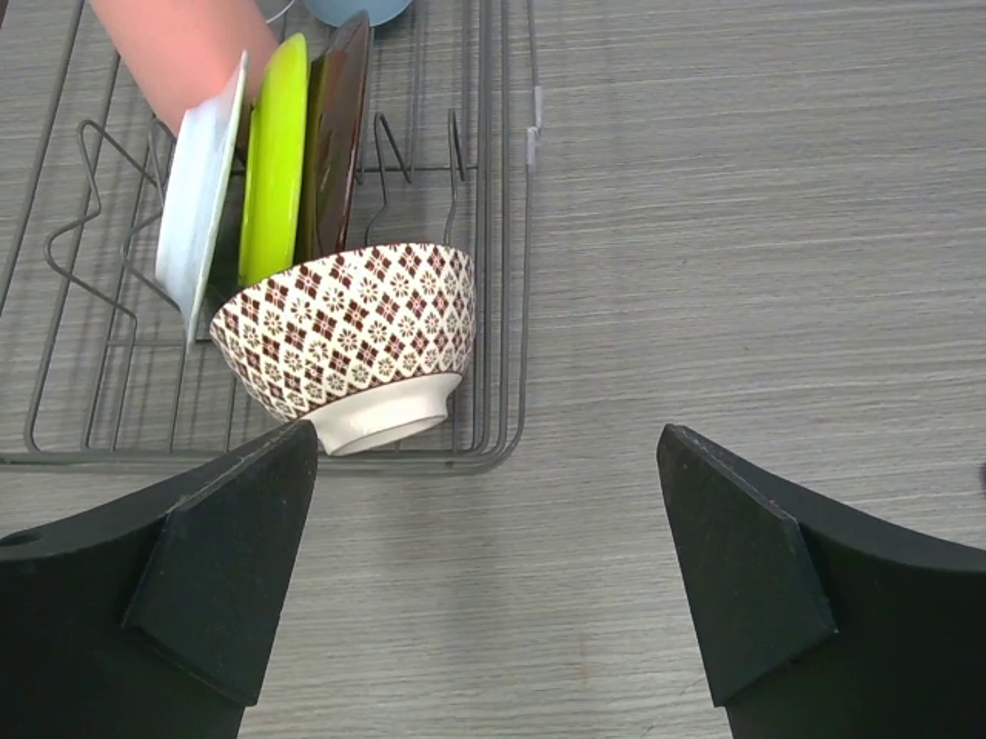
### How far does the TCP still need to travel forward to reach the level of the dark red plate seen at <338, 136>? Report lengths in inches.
I'd say 5.3 inches.

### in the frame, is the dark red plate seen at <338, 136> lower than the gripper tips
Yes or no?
No.

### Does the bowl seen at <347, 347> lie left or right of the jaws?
It's left for the bowl seen at <347, 347>.

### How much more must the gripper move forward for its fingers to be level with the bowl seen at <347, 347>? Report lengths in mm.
That'd be 65 millimeters.

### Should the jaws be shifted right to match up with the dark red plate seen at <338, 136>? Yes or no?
No

